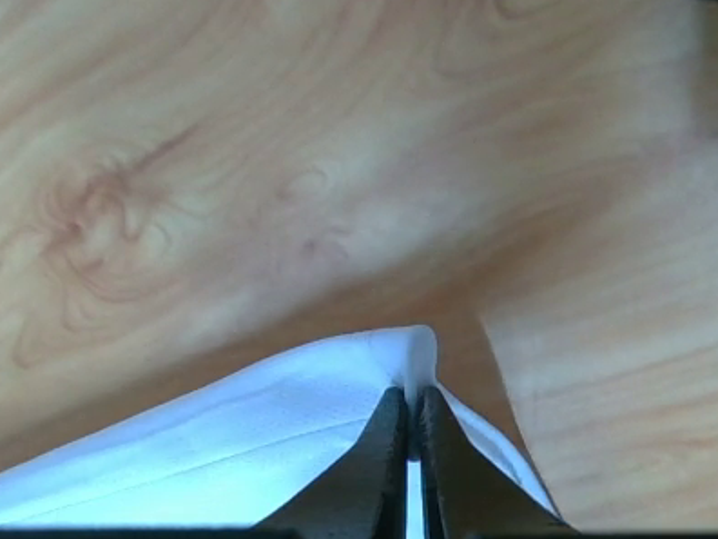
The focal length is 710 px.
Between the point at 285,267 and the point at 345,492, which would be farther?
the point at 285,267

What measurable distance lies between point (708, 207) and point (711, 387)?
4.2 centimetres

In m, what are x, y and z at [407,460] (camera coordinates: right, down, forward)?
(0.007, 0.028, 0.103)

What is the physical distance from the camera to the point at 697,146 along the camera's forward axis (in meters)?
0.134

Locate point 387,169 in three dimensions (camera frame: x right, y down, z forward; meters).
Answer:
(0.006, -0.022, 0.155)

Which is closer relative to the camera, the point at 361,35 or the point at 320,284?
the point at 361,35

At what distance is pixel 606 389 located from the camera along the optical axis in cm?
15.9

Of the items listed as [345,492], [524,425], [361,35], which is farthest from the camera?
[524,425]

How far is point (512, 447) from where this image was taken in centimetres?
17.2

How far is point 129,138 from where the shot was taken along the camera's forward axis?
17.1 centimetres

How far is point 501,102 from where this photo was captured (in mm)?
142

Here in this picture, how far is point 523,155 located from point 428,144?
2.0cm

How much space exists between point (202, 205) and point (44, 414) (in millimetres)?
92

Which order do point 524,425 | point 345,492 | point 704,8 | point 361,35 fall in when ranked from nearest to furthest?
point 345,492 → point 704,8 → point 361,35 → point 524,425

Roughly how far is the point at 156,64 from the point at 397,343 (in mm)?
82

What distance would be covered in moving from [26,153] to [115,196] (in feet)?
0.081

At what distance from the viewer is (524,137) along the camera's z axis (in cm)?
14.3

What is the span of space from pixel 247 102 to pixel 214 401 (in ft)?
0.267

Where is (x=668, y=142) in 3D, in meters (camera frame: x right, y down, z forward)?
(0.061, -0.025, 0.135)

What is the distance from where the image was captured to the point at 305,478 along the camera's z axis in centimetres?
19.2

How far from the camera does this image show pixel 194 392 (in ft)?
0.638

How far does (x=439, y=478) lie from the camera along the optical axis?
0.094 m

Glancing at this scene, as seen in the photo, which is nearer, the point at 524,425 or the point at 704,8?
the point at 704,8
